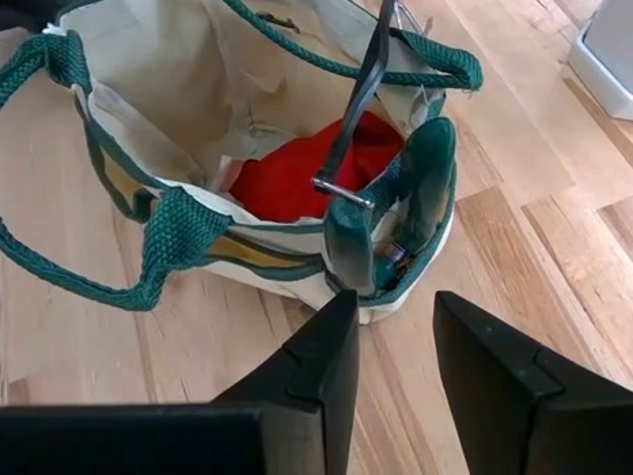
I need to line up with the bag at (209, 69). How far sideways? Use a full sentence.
To line the gripper up with the bag, it needs to move 9.7 centimetres to the left.
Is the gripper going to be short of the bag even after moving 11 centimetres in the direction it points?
yep
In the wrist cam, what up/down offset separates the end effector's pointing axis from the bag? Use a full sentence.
The gripper's vertical error to the bag, expressed in its own frame, is 5.5 centimetres up.
